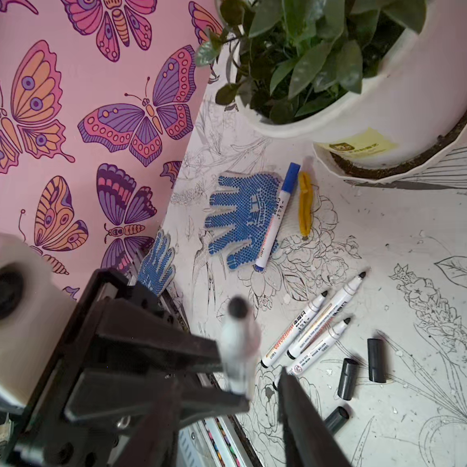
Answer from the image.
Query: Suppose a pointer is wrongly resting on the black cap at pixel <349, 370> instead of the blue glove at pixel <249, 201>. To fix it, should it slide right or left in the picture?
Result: Left
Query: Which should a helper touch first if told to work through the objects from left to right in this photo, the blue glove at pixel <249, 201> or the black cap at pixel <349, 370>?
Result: The blue glove
